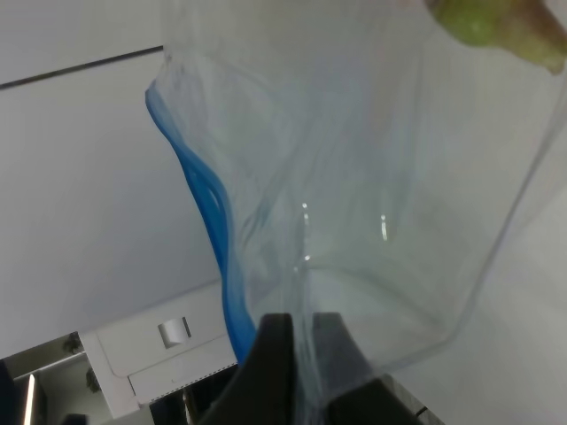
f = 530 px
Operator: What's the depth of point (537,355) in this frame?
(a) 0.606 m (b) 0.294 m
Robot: (b) 0.294 m
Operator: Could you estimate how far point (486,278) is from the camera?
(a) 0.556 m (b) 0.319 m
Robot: (b) 0.319 m
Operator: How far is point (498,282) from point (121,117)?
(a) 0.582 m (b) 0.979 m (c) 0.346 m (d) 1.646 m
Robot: (a) 0.582 m
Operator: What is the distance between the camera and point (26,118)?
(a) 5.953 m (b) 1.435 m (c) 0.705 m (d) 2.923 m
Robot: (c) 0.705 m
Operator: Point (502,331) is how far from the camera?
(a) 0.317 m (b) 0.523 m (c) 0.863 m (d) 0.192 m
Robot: (a) 0.317 m
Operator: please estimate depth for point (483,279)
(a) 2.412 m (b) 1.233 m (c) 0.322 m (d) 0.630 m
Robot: (c) 0.322 m
